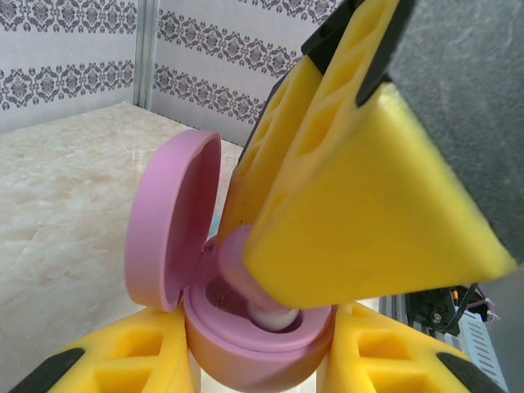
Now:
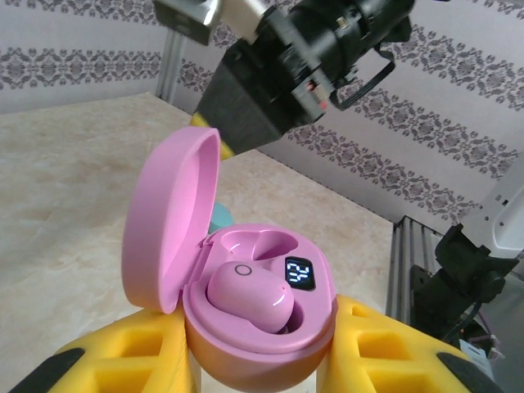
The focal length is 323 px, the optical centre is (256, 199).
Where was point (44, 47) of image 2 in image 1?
[11, 68]
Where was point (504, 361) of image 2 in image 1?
[500, 323]
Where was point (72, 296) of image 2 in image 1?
[63, 310]
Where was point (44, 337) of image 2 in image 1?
[38, 353]
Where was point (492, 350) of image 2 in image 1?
[487, 313]
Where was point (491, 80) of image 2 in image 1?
hidden
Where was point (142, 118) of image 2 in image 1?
[120, 127]
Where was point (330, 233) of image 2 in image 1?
hidden
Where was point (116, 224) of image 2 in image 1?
[103, 235]
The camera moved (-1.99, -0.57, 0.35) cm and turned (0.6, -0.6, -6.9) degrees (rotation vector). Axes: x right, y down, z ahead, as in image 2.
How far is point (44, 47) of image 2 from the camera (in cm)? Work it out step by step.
Match in image 1: (11, 68)
Lens distortion: small
Without the rotation = (11, 68) rotated by (-0.6, 0.6, 6.9) degrees = (34, 45)
Parallax in x = 34 − 44 = -10 px
Pixels from centre = 34 − 256 = -222 px
Depth = (focal length × move right − pixels from centre × move ahead) ÷ parallax = (323 × (-1.99) − (-222) × 0.35) ÷ (-10) = (-642.77 − (-77.7)) ÷ (-10) = -565.07 ÷ (-10) = 56.5 cm
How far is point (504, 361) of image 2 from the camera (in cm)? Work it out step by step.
Match in image 1: (500, 323)
Lens distortion: small
Without the rotation = (500, 323) rotated by (-0.6, 0.6, 6.9) degrees = (489, 357)
Parallax in x = 489 − 504 = -15 px
Pixels from centre = 489 − 256 = 233 px
Depth = (focal length × move right − pixels from centre × move ahead) ÷ parallax = (323 × (-1.99) − 233 × 0.35) ÷ (-15) = (-642.77 − 81.55) ÷ (-15) = -724.32 ÷ (-15) = 48.3 cm
